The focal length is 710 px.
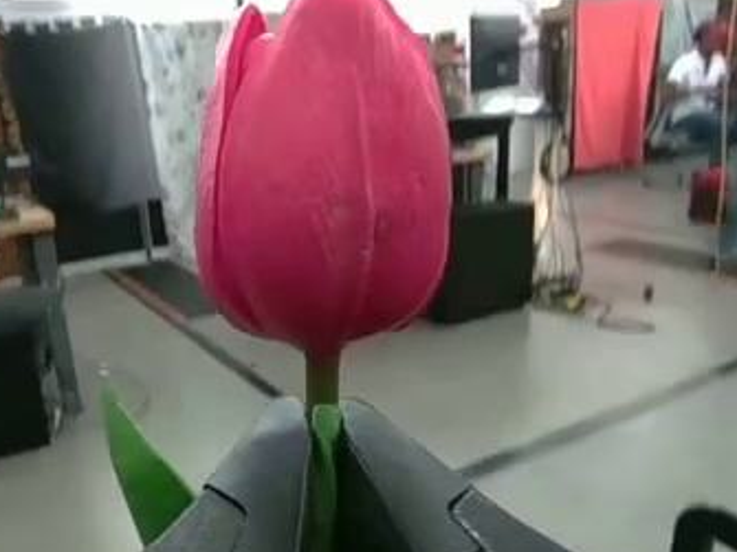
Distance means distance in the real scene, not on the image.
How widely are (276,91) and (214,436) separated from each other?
8.929 ft

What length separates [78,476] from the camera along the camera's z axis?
2.370m

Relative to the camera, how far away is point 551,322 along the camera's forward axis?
12.414ft

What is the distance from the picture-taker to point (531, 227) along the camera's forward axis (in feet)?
12.745

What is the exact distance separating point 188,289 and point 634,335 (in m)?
2.672

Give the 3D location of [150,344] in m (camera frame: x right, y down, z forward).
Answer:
(-1.167, 0.364, 3.674)

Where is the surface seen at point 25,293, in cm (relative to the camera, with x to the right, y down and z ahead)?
(-136.4, 6.7, 266.2)

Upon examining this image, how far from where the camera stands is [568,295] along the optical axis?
160.88 inches

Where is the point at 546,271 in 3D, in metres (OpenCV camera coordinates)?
(1.033, -0.019, 4.472)

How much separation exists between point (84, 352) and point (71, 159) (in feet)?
6.827

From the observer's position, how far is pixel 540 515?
2183 millimetres

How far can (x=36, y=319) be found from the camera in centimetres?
253.2

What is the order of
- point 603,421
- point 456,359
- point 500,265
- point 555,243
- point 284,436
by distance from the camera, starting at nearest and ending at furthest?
point 284,436 → point 603,421 → point 456,359 → point 500,265 → point 555,243

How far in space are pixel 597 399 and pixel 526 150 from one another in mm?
2113

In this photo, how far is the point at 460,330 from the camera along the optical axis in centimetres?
371.9

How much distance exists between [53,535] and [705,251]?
4376 millimetres

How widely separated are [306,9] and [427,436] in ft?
8.735

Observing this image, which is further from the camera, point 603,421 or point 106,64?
point 106,64

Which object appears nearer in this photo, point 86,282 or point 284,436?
point 284,436

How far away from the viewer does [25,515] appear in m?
2.127

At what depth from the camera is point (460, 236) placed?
3.687 metres

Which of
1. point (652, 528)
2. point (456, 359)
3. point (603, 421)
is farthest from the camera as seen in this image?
point (456, 359)
